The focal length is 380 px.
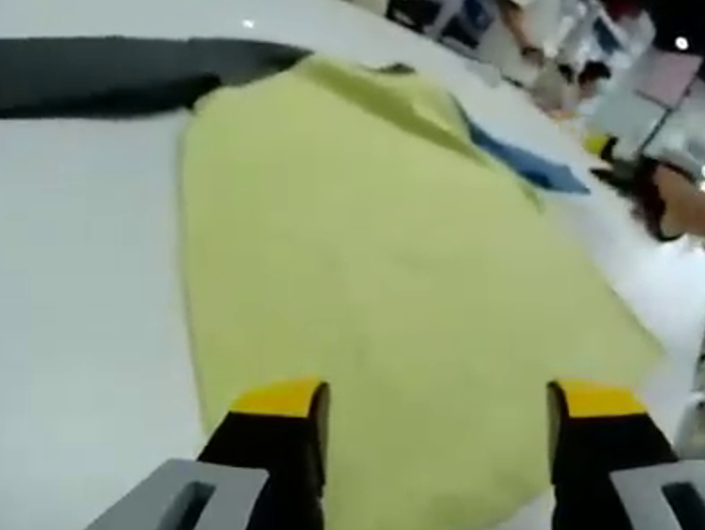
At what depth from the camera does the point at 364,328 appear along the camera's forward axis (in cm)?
16.9

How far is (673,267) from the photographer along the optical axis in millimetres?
591

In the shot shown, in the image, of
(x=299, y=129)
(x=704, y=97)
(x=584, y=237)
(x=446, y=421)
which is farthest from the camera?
(x=704, y=97)

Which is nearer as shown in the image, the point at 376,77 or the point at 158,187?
the point at 158,187

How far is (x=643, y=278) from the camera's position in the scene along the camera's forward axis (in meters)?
0.428

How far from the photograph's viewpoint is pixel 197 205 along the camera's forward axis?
0.174m

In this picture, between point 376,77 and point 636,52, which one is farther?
point 636,52

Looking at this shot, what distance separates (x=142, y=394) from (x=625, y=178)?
0.560 m

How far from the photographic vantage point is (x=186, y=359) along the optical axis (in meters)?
0.125

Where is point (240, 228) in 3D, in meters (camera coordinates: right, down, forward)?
(-0.055, -0.016, 0.178)

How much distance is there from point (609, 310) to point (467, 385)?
0.218 meters

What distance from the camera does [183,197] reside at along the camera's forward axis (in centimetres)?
17.2

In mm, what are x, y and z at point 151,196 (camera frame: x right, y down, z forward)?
(-100, -29, 165)

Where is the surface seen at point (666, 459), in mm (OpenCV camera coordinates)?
(63, 46, 53)

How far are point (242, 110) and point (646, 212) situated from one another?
0.494m

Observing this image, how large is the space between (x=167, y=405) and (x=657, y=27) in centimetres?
629.9

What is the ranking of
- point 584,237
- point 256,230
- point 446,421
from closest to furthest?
point 446,421
point 256,230
point 584,237

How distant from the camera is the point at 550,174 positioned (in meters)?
0.515

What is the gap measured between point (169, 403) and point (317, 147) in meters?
0.198

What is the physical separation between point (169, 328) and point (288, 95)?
0.751ft

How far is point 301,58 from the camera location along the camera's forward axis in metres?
0.325

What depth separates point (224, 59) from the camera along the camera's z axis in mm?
279

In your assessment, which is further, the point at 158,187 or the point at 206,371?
the point at 158,187
